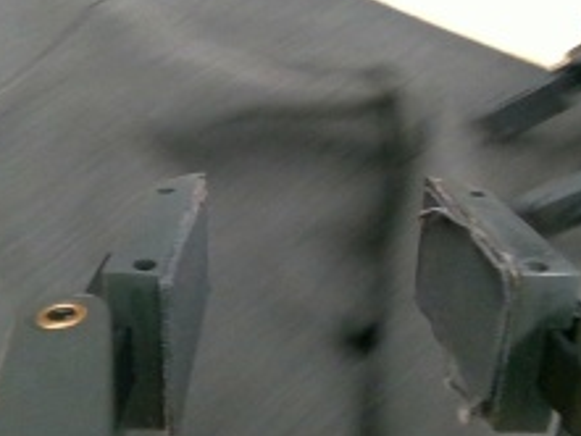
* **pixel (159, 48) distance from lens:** 0.289 m
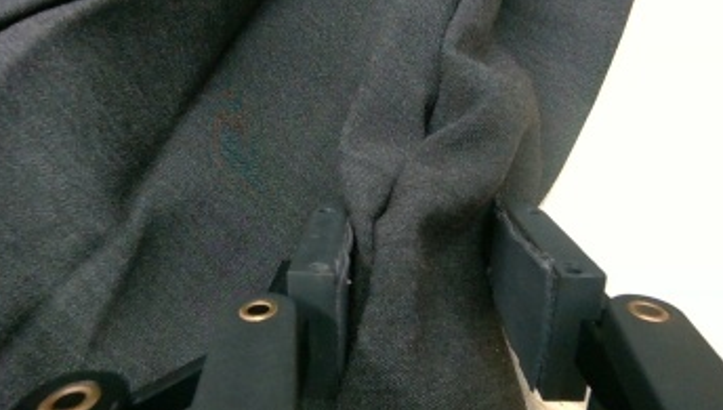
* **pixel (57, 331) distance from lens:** 0.100 m
